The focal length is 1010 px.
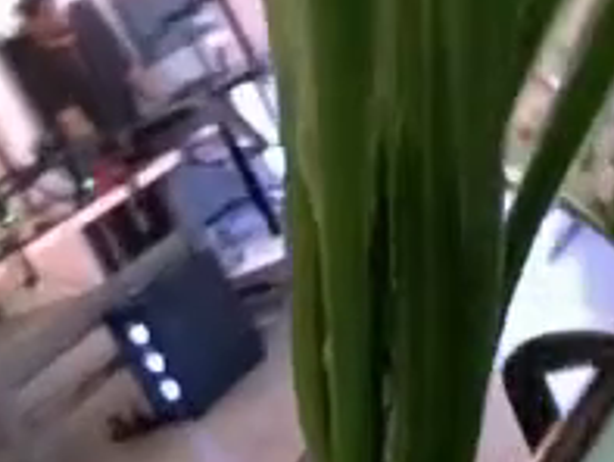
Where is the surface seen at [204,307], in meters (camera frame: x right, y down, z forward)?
(-0.401, 0.302, 3.889)

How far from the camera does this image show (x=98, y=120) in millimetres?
4102

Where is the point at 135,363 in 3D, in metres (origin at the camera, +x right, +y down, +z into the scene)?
(-0.641, 0.498, 3.720)

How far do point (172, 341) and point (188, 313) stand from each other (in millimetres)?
137

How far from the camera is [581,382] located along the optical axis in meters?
0.721

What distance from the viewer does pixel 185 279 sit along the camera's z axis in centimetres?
386.3

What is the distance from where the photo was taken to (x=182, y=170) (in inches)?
167.46

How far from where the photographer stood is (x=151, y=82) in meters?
4.241

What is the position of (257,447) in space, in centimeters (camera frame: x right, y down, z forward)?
(-16.5, 70.8, 323.9)

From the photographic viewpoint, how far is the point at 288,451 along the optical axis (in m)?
3.113

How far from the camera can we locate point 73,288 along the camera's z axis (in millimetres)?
3925

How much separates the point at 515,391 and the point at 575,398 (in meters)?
0.059

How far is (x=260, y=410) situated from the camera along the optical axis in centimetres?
350.6

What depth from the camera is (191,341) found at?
3.807m
